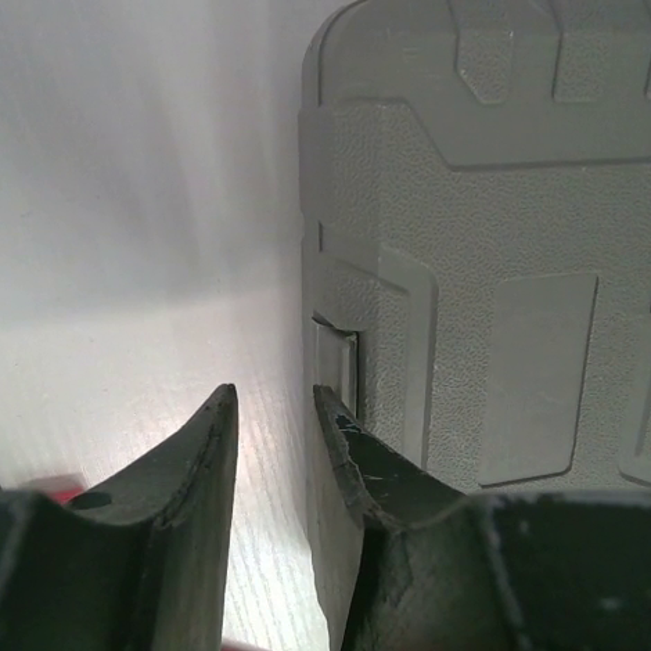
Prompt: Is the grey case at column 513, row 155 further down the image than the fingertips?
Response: No.

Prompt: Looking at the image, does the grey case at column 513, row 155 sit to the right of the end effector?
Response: Yes.

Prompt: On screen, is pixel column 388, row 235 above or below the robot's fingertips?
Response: Above.

